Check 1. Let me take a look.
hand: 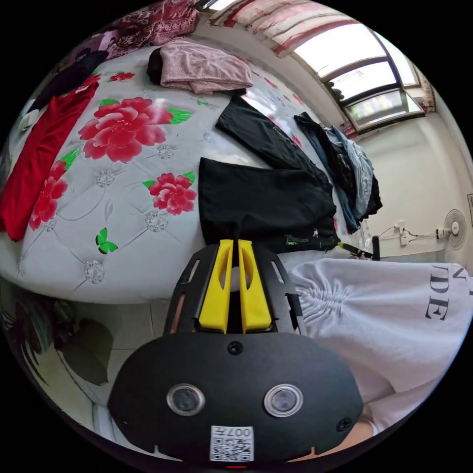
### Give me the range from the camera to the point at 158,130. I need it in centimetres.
20.2 centimeters

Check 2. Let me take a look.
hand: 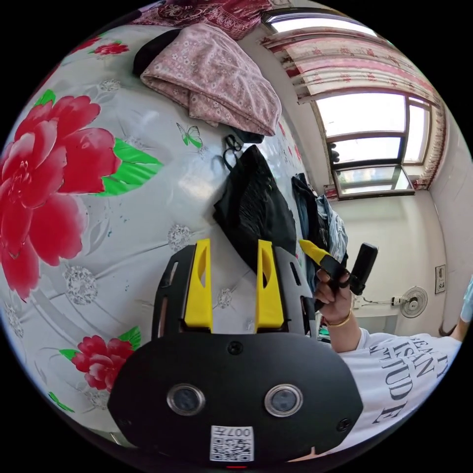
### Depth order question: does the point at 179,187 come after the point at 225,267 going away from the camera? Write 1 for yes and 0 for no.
0

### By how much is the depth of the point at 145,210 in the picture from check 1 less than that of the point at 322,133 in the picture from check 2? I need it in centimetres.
105.9 centimeters

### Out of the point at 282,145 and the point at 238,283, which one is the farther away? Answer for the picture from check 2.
the point at 282,145

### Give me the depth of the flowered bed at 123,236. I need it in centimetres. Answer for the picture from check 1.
16.0 centimeters

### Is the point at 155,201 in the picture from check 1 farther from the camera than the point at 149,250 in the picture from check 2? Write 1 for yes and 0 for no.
1

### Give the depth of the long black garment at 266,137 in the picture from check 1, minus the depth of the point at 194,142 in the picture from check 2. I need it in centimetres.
21.0 centimeters

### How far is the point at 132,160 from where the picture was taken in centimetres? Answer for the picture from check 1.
17.7 centimeters

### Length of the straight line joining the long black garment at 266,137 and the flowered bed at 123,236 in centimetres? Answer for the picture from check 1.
48.6 centimeters

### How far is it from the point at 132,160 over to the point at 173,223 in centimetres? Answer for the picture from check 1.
14.2 centimeters

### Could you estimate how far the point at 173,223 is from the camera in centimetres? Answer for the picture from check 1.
20.7 centimeters

